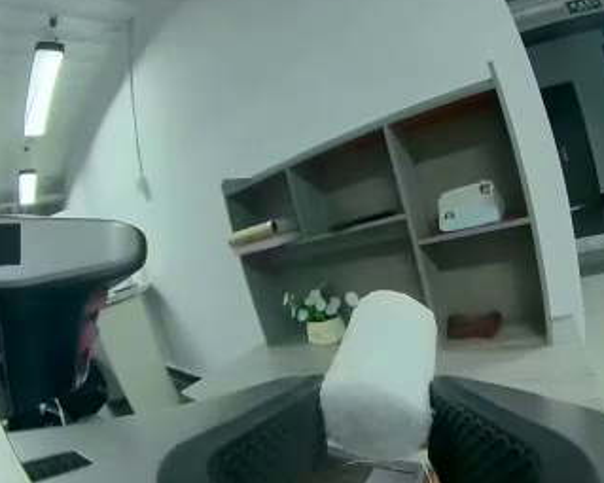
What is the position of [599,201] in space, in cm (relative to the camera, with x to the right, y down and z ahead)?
(335.0, -46.5, 212.6)

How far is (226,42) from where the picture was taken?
104.0 centimetres

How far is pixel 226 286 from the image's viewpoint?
1287mm

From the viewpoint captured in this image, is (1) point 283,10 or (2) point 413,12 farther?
(1) point 283,10

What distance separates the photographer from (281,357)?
0.877 m

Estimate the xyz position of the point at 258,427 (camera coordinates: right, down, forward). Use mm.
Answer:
(-15, 52, 75)

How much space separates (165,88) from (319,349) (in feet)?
4.751

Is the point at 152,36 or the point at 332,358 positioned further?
the point at 152,36

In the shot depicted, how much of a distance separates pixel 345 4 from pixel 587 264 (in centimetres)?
309.4

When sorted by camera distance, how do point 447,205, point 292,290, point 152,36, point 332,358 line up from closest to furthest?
point 447,205
point 332,358
point 292,290
point 152,36

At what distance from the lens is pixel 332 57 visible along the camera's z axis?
2.476 ft

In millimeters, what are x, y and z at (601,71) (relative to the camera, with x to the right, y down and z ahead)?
(3179, -1984, 1752)

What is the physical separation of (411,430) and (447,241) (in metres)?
0.649

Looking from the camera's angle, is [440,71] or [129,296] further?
[129,296]

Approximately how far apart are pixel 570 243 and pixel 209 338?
5.213ft

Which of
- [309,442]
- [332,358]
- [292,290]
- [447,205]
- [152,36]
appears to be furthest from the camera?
[152,36]

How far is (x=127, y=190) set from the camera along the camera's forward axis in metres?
1.876

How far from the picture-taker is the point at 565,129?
2226 mm

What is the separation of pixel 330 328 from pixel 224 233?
2.021ft

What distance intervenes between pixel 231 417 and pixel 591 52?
4202 mm

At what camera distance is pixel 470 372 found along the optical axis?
0.463m

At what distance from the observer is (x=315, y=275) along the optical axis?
95.1cm

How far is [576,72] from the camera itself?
77.18 inches
